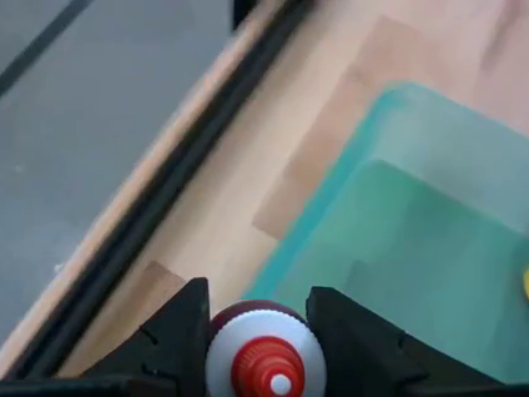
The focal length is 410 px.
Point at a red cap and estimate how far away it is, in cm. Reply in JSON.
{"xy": [268, 363], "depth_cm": 7.9}
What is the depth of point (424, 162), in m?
0.283
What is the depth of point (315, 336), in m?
0.098
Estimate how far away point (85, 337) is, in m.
0.253
